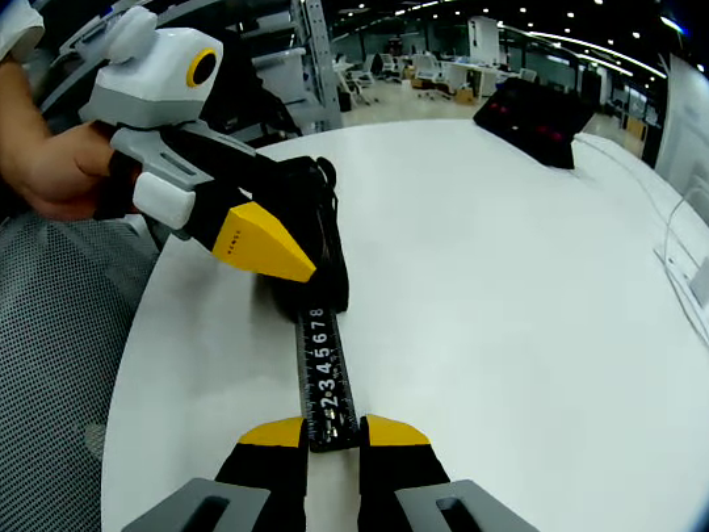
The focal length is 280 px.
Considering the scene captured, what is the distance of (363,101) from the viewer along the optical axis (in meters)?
3.145

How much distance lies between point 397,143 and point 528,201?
0.217 metres

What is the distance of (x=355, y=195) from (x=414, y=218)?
0.239ft

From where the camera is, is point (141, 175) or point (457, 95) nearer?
point (141, 175)

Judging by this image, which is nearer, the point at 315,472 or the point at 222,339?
the point at 315,472

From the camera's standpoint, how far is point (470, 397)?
0.129 meters

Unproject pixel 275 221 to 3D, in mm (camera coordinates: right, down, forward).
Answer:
(-40, -23, 135)

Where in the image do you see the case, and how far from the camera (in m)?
(306,239), 0.153 m

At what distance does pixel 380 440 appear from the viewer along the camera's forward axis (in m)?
0.082

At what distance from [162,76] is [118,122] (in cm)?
3.6

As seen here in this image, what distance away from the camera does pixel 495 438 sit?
110 mm

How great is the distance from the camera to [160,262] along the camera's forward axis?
0.788 feet

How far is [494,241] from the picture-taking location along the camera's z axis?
0.715 feet

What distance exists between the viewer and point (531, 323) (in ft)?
0.516

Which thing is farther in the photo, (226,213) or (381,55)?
(381,55)

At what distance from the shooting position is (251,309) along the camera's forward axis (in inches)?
7.31

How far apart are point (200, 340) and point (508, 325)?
209mm

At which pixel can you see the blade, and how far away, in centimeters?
(319, 364), 12.8 centimeters

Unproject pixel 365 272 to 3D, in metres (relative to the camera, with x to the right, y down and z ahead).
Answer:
(0.008, 0.005, 0.203)
